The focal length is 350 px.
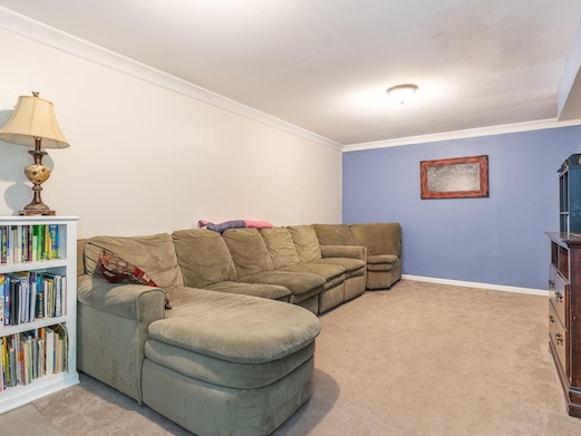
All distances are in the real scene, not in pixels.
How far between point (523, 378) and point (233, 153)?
126 inches

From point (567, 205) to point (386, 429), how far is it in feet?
7.66

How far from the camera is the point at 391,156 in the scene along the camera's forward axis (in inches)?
229

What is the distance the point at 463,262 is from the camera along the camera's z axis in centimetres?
522

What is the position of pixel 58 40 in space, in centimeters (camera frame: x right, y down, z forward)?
(-161, -122, 236)

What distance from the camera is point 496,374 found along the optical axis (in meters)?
2.34

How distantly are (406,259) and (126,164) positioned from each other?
14.5 ft

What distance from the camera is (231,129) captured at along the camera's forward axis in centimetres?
388

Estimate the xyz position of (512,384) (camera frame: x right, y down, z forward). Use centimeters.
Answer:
(137, 103, 221)

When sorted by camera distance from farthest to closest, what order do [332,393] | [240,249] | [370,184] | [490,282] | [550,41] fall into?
1. [370,184]
2. [490,282]
3. [240,249]
4. [550,41]
5. [332,393]

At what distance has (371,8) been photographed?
2184 mm

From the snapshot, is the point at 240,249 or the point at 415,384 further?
the point at 240,249

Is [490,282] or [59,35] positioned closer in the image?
[59,35]

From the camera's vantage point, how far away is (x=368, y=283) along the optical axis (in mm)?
4815

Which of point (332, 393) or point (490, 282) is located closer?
point (332, 393)

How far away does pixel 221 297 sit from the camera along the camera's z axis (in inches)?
90.7

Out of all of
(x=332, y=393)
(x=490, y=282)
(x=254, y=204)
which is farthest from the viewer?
(x=490, y=282)

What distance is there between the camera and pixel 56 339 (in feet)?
6.54

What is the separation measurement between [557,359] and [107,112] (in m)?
3.68

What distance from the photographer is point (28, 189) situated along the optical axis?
7.25 ft

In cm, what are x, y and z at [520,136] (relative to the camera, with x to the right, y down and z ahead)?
(303, -107, 490)

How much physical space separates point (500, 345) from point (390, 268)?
6.69 ft

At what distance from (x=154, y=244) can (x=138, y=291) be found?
3.02 feet
